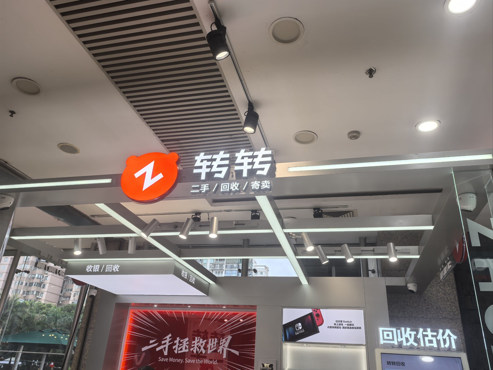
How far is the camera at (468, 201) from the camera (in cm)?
233.3
